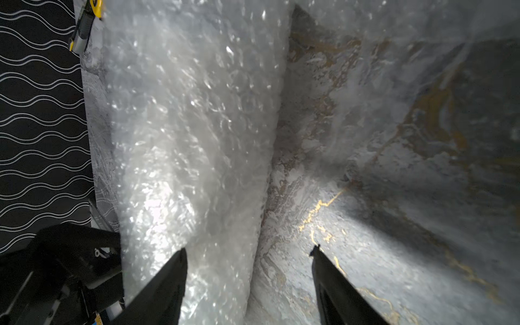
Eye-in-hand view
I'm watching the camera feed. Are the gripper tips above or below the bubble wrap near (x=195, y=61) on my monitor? Below
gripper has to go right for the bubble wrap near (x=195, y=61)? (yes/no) No
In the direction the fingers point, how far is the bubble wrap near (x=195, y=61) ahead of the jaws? About 2.9 centimetres
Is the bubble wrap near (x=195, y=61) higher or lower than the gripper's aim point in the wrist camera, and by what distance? 8.8 centimetres up
